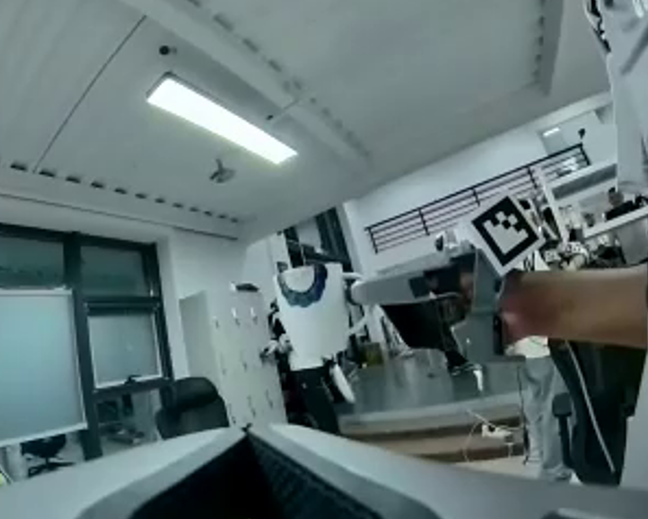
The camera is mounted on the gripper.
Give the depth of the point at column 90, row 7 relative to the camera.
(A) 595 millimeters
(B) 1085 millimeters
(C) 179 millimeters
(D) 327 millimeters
(B)
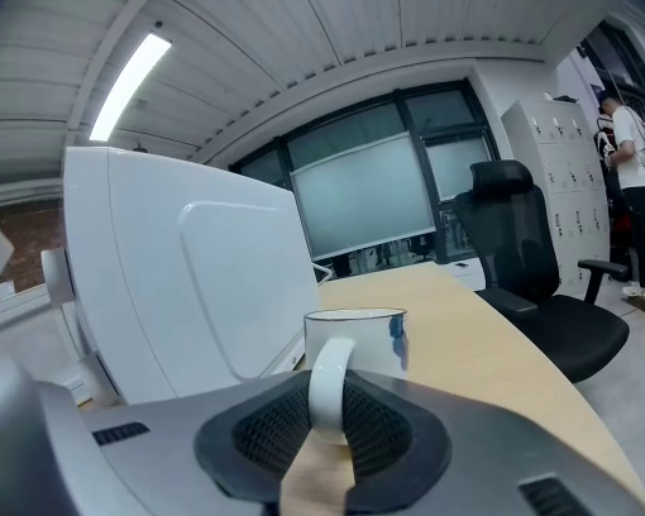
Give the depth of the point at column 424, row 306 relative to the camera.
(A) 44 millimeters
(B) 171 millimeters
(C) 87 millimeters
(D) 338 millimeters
(D)
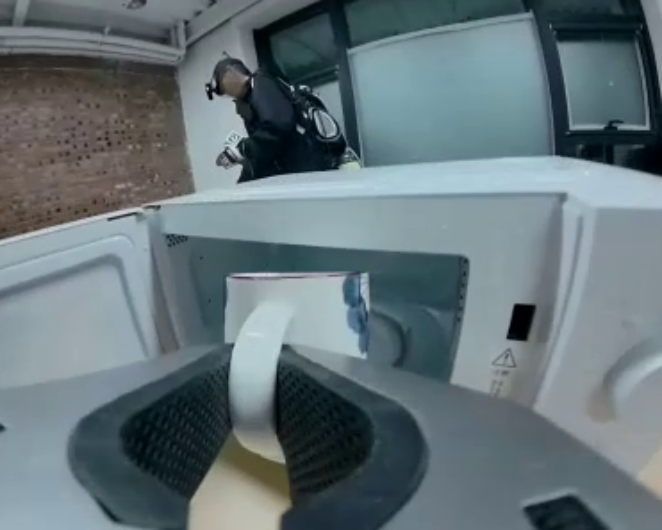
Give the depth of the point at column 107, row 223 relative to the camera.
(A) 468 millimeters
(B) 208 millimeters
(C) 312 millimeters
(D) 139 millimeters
(B)
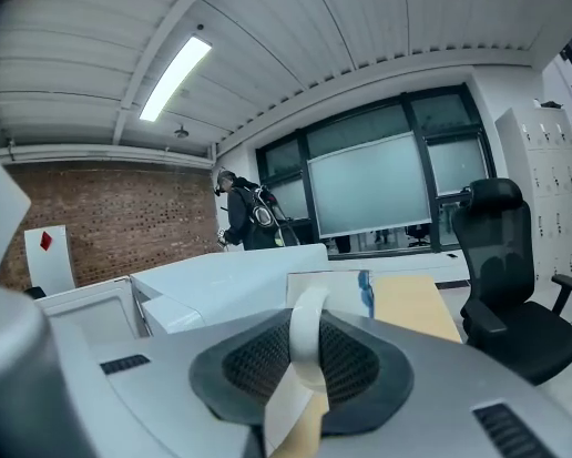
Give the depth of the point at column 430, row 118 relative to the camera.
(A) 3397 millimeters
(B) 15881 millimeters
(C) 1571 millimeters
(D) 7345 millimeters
(C)
